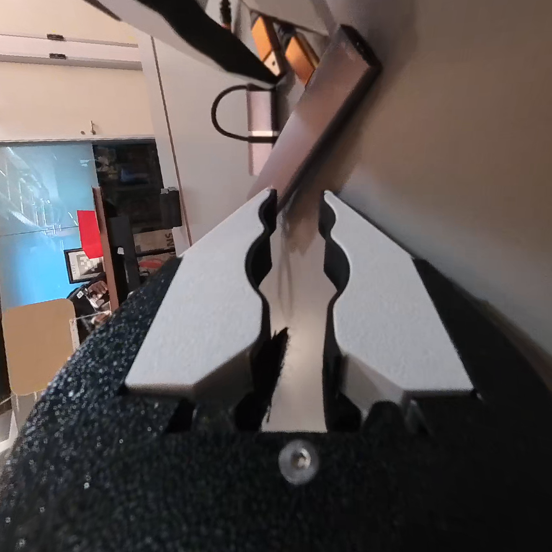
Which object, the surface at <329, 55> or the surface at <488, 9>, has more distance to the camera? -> That would be the surface at <329, 55>.
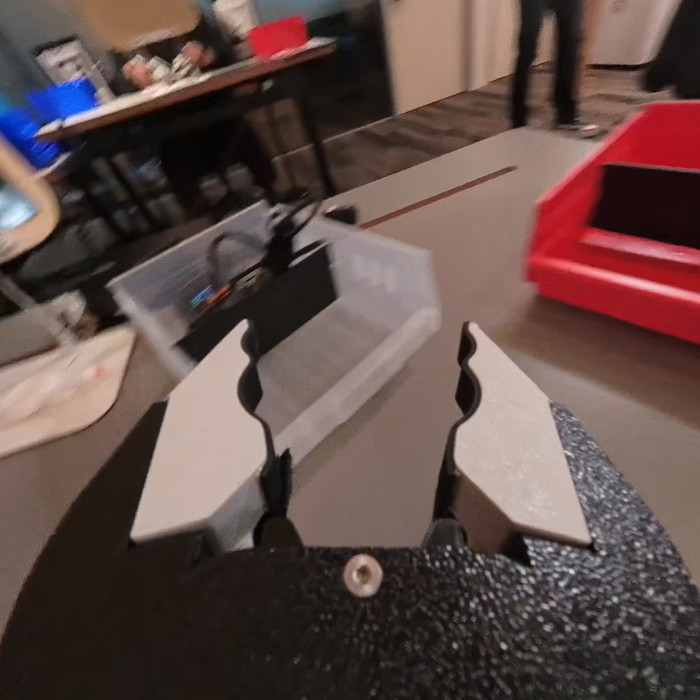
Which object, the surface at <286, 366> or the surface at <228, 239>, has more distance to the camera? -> That would be the surface at <228, 239>.
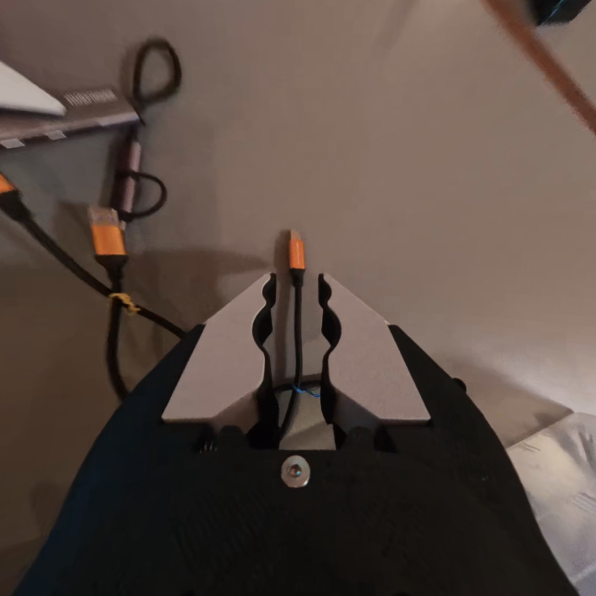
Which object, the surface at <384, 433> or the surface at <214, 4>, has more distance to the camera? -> That would be the surface at <214, 4>.
